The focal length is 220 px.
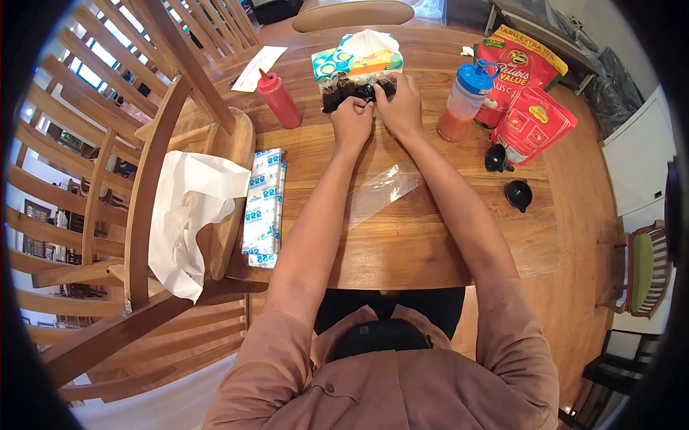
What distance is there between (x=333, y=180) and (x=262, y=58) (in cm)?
55.7

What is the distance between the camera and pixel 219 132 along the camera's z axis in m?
0.39

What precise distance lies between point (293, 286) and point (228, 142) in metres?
0.35

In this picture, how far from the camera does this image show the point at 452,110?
0.34 meters

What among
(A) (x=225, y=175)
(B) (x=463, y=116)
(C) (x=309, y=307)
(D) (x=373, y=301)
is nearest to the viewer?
(C) (x=309, y=307)

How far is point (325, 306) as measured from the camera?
60.8 cm

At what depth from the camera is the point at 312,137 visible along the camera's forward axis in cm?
45.5

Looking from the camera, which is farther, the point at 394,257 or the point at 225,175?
the point at 394,257

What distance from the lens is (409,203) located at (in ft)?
1.30

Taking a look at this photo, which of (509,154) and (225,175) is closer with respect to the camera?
(225,175)

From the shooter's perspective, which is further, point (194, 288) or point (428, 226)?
point (428, 226)

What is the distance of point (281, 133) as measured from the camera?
0.47 meters

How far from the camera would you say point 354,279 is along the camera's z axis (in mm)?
378

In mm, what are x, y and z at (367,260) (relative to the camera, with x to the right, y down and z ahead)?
(39, 84, 383)

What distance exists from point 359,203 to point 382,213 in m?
0.05

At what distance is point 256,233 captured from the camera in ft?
1.26

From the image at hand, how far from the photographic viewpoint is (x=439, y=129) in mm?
402

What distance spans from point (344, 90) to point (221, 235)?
38.9 centimetres

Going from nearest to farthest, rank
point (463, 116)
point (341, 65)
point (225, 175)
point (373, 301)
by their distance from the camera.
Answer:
point (225, 175)
point (463, 116)
point (341, 65)
point (373, 301)

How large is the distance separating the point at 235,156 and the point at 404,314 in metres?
0.53

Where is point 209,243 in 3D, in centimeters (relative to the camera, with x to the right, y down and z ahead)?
(-26.5, 6.1, 37.2)

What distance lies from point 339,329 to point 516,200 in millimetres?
504

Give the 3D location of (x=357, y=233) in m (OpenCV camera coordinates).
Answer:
(0.022, 0.037, 0.396)
